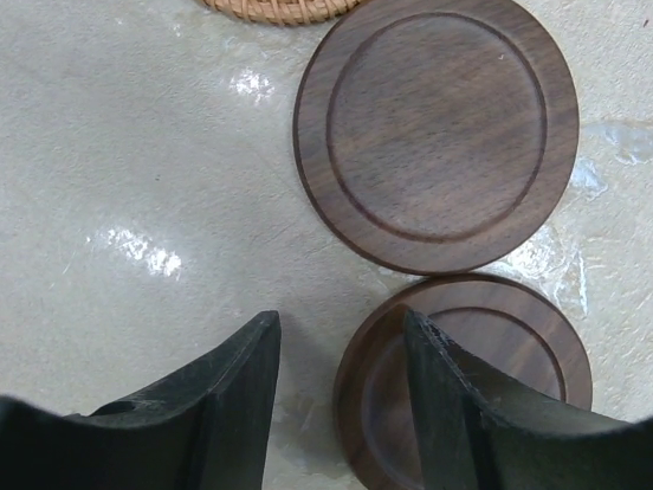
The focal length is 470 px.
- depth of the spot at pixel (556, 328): 15 cm
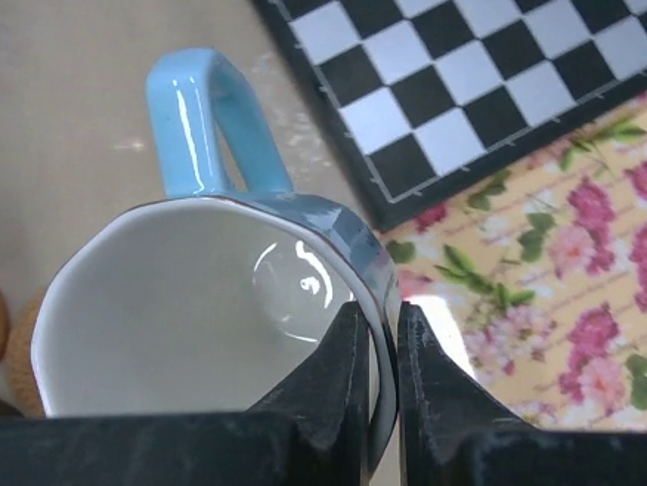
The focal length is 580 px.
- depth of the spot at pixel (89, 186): 41 cm
